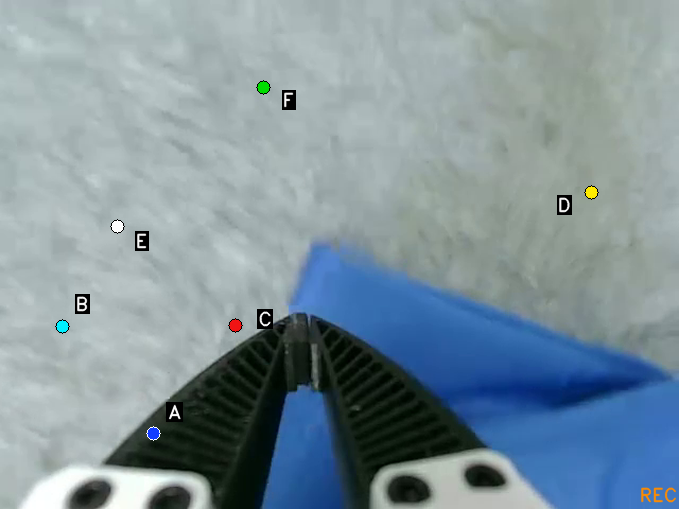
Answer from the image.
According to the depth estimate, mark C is 18 cm from the camera.
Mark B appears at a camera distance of 17 cm.
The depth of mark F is 17 cm.
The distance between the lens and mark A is 9 cm.
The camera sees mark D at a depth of 17 cm.
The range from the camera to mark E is 17 cm.
